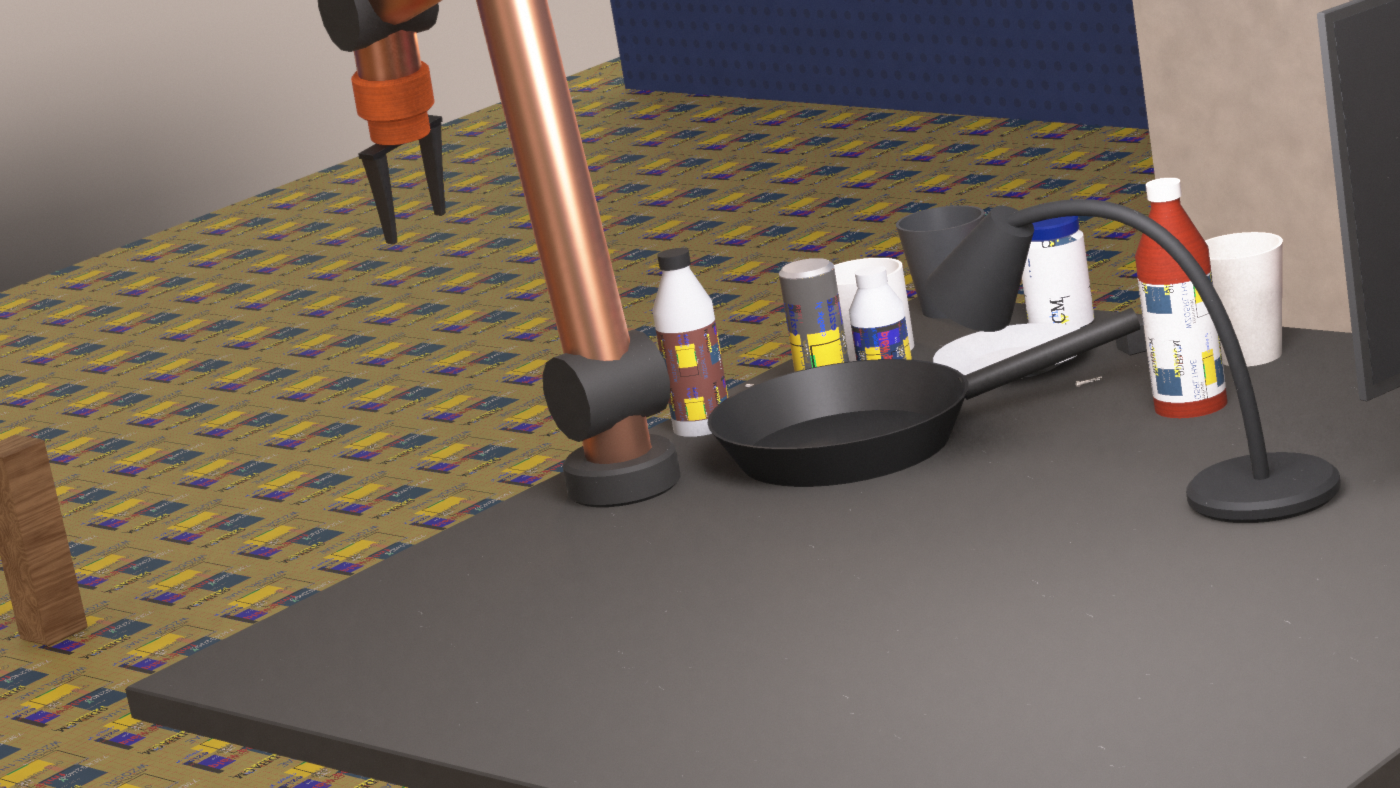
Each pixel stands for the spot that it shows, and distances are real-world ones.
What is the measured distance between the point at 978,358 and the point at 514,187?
15.659 ft

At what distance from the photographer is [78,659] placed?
5.386 meters

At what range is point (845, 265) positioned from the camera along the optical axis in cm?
337.0

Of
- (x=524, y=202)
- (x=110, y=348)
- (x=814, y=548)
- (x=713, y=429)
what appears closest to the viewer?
(x=814, y=548)

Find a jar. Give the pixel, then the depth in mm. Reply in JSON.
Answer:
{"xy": [1058, 274], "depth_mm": 3278}

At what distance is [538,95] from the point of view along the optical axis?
2969 mm

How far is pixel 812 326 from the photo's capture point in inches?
125.33

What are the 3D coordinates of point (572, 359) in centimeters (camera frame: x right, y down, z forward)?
(-11.4, -3.1, 301.3)

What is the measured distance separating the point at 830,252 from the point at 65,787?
2539 mm

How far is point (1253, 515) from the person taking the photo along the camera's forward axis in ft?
8.963

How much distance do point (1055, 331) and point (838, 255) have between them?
3.661 metres

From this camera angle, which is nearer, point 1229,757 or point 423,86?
point 1229,757

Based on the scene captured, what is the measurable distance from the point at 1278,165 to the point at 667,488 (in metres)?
2.974

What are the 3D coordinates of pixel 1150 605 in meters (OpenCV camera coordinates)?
(0.348, 0.163, 2.609)

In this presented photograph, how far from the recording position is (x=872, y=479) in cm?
299.2

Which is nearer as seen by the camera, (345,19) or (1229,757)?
(1229,757)

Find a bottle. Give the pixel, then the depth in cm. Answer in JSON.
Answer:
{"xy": [688, 344], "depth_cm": 316.2}

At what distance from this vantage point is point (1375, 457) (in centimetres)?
283.7

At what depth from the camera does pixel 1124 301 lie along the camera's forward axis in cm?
629.9
